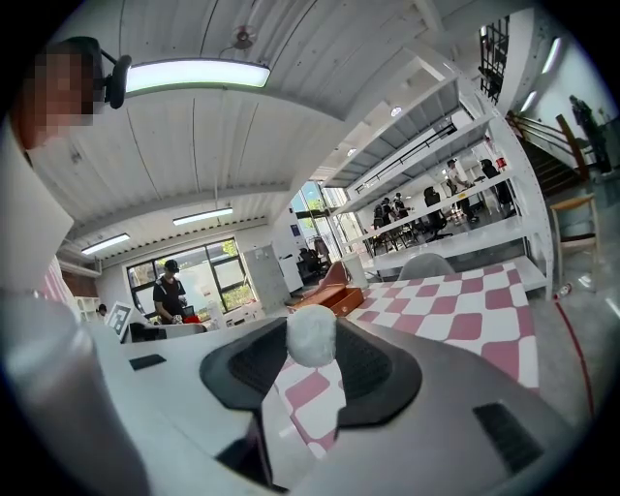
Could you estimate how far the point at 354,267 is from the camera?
683mm

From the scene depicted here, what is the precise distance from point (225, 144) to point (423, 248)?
290.1 centimetres

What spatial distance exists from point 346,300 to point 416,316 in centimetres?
24.4

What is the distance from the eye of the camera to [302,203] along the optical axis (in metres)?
6.408

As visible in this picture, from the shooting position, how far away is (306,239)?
5775mm

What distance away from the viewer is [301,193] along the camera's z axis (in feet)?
21.724

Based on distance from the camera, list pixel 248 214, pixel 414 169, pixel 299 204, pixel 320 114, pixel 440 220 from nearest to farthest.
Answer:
pixel 414 169 → pixel 320 114 → pixel 440 220 → pixel 248 214 → pixel 299 204

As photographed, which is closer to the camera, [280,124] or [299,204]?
[280,124]

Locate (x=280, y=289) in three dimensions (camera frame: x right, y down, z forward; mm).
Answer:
(-934, 1277, 4129)

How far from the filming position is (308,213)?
20.730 ft

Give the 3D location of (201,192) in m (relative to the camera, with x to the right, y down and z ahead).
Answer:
(-2.083, -1.009, 2.282)

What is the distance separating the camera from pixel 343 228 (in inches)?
285.89

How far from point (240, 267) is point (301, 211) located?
335.6cm

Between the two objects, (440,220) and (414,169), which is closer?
(414,169)

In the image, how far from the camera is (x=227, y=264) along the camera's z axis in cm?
412.6

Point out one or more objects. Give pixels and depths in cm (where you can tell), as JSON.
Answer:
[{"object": "orange box", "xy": [329, 296], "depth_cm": 58.7}, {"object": "small white fluffy ball", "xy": [313, 339]}]

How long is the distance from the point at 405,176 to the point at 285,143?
1.907m

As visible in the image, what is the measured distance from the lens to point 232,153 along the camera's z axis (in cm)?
185.5
